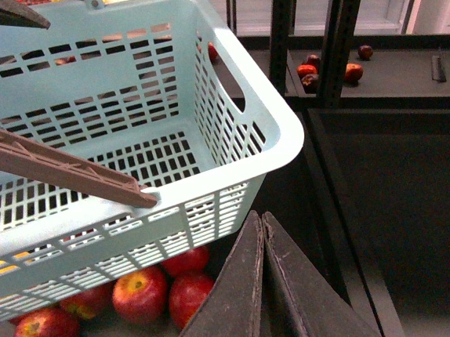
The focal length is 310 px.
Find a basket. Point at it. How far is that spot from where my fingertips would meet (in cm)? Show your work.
Where the fingertips would meet: at (259, 222), depth: about 10.0 cm
Basket: at (137, 103), depth: about 45.1 cm
Ahead = object depth - fingertip depth = 45.1 - 10.0 = 35.1 cm
Right of the fingertips: about -14.8 cm
Down from the fingertips: about -9.3 cm
Total distance = sqrt(ahead^2 + right^2 + down^2) = sqrt(35.1^2 + (-14.8)^2 + (-9.3)^2) = 39.2 cm
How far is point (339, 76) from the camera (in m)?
0.85
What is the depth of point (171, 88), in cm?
45.7
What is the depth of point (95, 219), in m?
0.18
